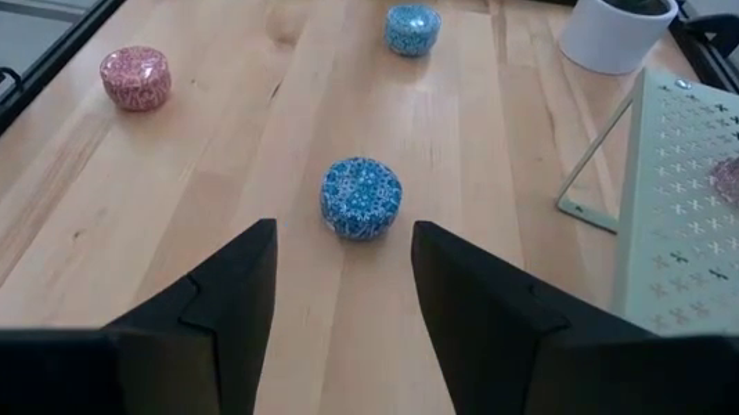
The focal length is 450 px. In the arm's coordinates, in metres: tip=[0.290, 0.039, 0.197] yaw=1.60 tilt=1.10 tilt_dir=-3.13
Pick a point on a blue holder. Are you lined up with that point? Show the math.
Blue holder: at (361, 198)
Going straight down, the gripper lands: below the image
Offset right in the image ~ 0.037 m
Offset up in the image ~ 0.149 m
Image right, in the arm's axes = (cos(yaw), sin(yaw)) = (cos(1.60), sin(1.60)) = (-0.029, 1.000)
Image up, in the arm's axes = (-sin(yaw), cos(yaw)) = (-1.000, -0.029)
Move = offset right * image right + offset up * image up = 0.037 * (-0.029, 1.000) + 0.149 * (-1.000, -0.029) = (-0.150, 0.033) m
Goal = tip + move = (0.290, 0.039) + (-0.150, 0.033) = (0.140, 0.072) m
Distance to move = sqrt((-0.150)**2 + 0.033**2) = 0.154 m
Lined up (within 0.02 m)? 0.154 >= 0.02, so no
